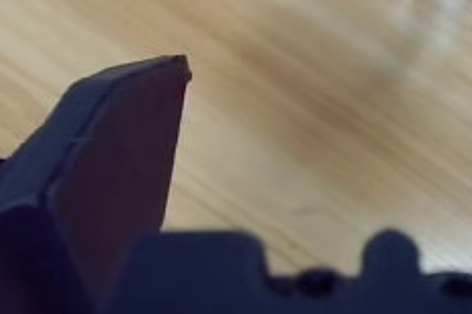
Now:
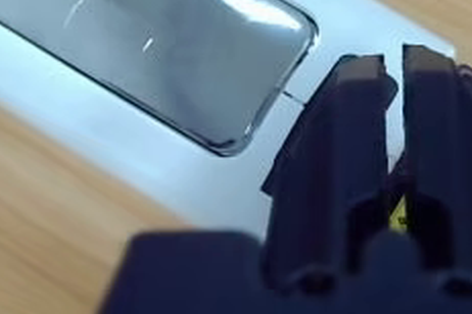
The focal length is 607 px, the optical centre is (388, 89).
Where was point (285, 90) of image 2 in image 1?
out of view
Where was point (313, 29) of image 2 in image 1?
out of view
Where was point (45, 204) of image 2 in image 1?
out of view
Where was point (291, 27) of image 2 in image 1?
out of view
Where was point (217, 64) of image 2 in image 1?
out of view
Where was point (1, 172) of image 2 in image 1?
out of view
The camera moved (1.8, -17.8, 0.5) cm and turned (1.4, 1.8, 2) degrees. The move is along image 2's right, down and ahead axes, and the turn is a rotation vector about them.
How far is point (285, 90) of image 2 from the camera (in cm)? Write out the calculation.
Same point in image 1: out of view, so can't triangulate
Depth ≈ 17.8 cm
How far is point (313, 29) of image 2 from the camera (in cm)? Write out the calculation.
Same point in image 1: out of view, so can't triangulate
Depth ≈ 18.4 cm
